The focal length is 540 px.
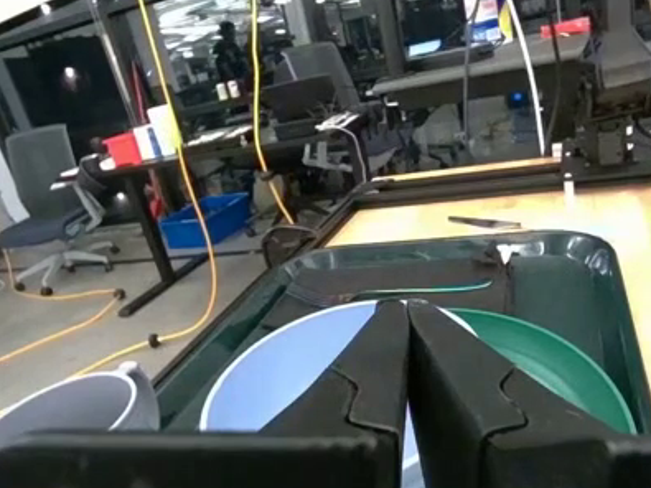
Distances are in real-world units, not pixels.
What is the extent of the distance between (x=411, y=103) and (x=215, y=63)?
10.067ft

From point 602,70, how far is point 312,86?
2130mm

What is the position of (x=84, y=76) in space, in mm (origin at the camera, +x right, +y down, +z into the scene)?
(-1799, -1256, 4070)

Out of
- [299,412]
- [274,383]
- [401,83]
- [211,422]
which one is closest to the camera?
[299,412]

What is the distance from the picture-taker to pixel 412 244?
1.971 ft

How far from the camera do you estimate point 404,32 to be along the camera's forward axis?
1.220m

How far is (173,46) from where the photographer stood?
13.030 ft

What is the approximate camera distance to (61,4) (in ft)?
12.862

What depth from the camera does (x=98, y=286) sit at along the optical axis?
3463 millimetres

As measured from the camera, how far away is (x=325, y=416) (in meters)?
0.061

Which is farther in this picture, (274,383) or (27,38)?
(27,38)

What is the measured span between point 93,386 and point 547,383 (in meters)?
0.278

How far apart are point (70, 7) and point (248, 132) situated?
2.327 metres

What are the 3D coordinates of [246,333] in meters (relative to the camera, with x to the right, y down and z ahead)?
(-0.077, 0.088, 0.530)

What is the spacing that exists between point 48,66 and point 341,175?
99.27 inches

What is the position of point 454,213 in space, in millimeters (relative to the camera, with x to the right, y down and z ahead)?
(183, -43, 746)

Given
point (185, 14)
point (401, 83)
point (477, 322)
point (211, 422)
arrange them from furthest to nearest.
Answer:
point (185, 14) > point (401, 83) > point (477, 322) > point (211, 422)

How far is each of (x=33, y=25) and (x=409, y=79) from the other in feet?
12.787

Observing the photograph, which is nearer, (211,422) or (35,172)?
(211,422)

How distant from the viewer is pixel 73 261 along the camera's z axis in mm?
3715

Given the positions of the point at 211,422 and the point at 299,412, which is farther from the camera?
the point at 211,422

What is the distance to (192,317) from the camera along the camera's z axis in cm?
267.4

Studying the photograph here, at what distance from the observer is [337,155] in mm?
3316
